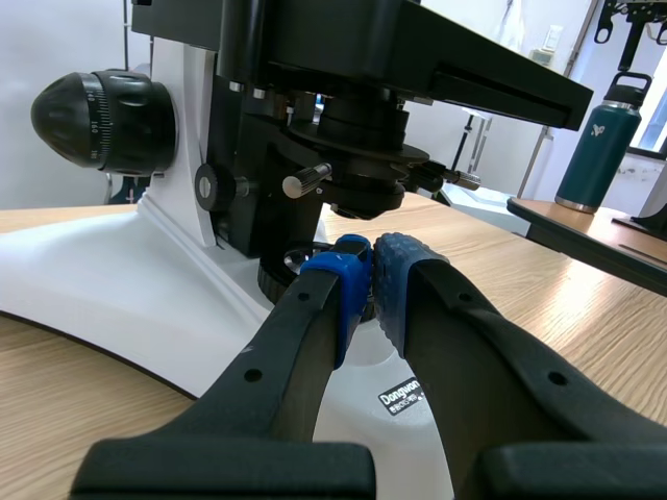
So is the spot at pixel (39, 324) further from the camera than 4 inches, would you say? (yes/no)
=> yes
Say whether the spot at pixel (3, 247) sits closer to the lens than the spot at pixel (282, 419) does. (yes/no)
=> no
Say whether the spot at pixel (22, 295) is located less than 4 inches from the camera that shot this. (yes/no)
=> no
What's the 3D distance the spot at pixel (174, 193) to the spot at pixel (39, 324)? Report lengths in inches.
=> 4.0
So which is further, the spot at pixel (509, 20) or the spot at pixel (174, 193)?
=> spot at pixel (509, 20)
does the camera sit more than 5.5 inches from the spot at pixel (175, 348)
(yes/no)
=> yes
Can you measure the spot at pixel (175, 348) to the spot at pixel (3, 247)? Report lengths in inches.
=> 4.8
